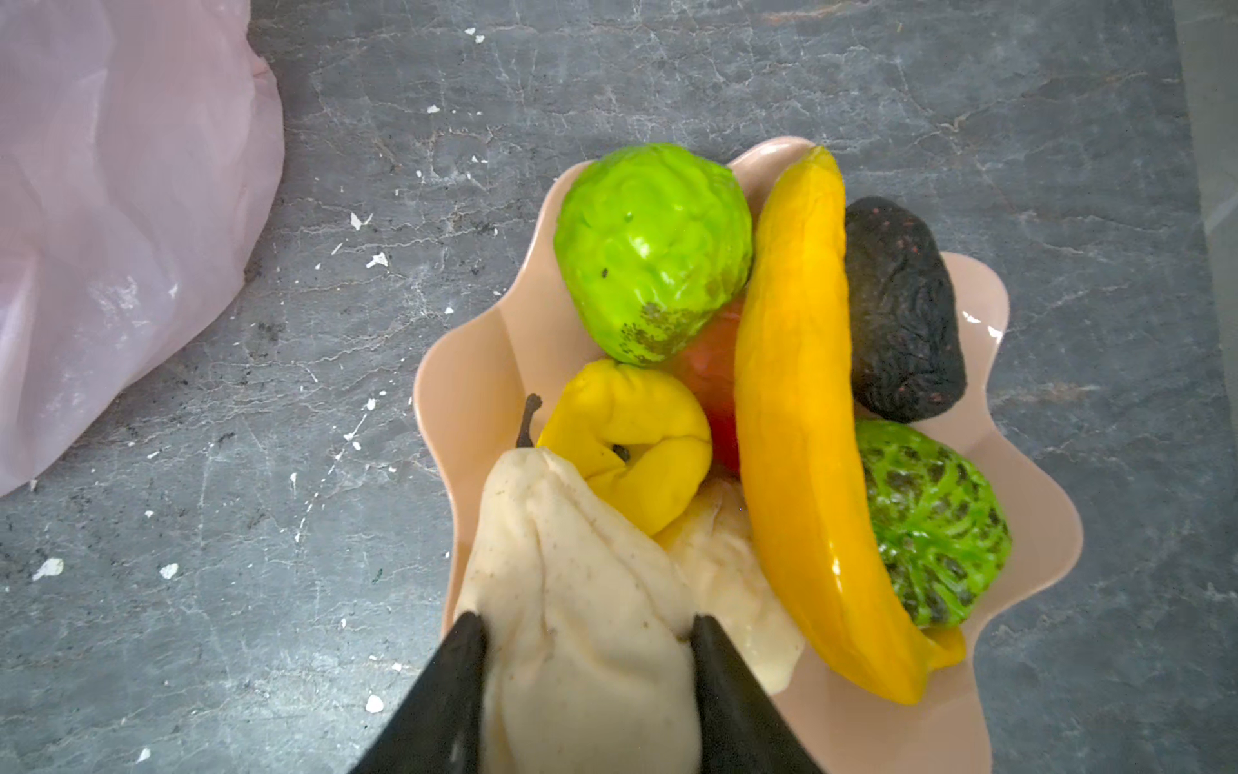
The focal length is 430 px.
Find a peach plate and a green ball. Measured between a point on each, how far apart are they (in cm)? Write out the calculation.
Peach plate: at (1004, 314), depth ≈ 18.1 cm
Green ball: at (648, 247), depth ≈ 13.7 cm
Gap in the image plane ≈ 15.5 cm
Depth gap = 18.1 - 13.7 = 4.4 cm
Distance = √(gap in the image plane² + depth gap²) = √(15.5² + 4.4²) = 16.1 cm
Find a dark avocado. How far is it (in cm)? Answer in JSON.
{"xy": [897, 314], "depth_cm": 15.9}
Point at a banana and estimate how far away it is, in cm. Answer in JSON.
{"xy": [796, 402], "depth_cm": 13.2}
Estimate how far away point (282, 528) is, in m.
0.208
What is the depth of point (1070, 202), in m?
0.275
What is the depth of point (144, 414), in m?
0.211
